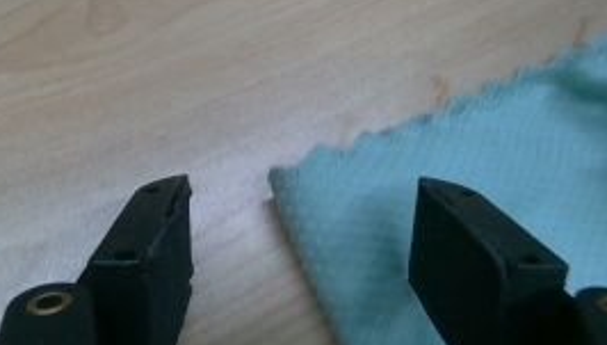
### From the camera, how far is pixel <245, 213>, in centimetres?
11.9 centimetres.

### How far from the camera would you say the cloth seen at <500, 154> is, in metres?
0.130 metres.

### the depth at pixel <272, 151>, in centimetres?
12.8 centimetres.

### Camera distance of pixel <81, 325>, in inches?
2.3 inches.

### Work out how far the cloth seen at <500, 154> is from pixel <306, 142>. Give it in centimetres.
4.9 centimetres.

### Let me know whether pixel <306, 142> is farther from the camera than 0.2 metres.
No.

